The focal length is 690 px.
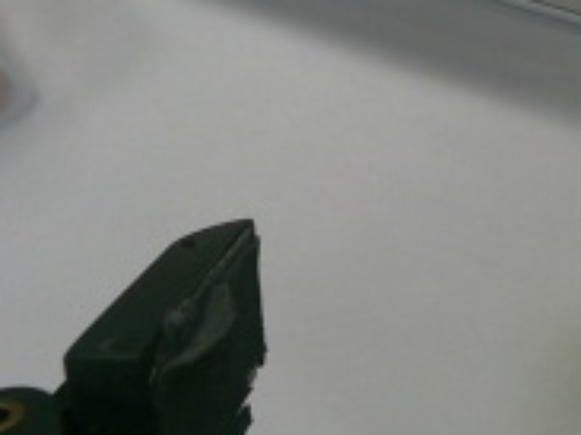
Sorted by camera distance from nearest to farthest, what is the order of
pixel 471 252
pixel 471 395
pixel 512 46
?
pixel 471 395, pixel 471 252, pixel 512 46

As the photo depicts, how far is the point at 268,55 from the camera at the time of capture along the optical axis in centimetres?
28.5

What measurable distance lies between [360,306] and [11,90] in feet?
0.608

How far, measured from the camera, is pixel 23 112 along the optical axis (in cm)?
30.4

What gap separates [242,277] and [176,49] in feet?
0.739

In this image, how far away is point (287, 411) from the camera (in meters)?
0.194

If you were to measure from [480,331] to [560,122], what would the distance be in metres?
0.083

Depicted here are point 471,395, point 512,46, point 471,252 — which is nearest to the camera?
point 471,395

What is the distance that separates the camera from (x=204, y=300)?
0.084m

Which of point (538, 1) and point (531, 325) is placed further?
point (538, 1)

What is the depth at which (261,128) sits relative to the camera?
262mm

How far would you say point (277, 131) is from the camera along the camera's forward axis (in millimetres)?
258

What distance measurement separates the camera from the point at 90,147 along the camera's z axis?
0.281m

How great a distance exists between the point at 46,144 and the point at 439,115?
0.500 feet

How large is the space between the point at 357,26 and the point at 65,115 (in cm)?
12.1

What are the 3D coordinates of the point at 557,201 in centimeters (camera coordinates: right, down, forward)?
(8.3, -0.5, 20.6)

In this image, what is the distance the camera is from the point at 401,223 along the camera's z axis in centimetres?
21.9

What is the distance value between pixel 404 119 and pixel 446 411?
0.108 metres

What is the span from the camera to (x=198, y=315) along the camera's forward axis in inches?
3.23

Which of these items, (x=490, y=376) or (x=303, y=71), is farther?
(x=303, y=71)

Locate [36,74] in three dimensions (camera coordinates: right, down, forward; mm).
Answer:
(-104, -60, 317)

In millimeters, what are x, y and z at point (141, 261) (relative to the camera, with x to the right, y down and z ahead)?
(-47, 15, 241)

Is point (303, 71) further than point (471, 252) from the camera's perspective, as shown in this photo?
Yes
